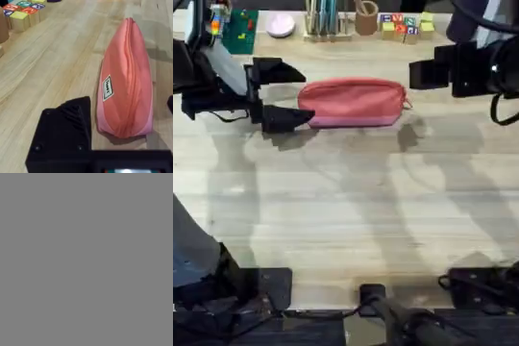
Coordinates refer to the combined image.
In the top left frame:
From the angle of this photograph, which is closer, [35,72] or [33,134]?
[33,134]

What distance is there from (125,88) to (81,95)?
101mm

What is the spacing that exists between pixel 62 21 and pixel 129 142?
34.6 cm

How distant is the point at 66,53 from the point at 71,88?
0.10 meters

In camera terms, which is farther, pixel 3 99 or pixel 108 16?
pixel 108 16

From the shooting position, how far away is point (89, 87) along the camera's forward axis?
0.987 ft

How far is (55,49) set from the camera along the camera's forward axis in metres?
0.36

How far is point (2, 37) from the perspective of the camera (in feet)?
1.17

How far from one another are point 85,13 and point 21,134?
390 mm

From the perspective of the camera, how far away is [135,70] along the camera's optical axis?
0.20 m

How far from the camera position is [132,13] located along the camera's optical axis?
53.9cm

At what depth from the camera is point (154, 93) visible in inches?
12.11

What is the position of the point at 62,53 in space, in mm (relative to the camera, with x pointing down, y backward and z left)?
(-67, -359, 48)

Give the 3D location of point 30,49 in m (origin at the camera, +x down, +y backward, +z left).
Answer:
(-0.074, -0.356, 0.113)

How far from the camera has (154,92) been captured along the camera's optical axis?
1.016ft

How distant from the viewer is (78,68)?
33.3 centimetres

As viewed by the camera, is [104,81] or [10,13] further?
[10,13]
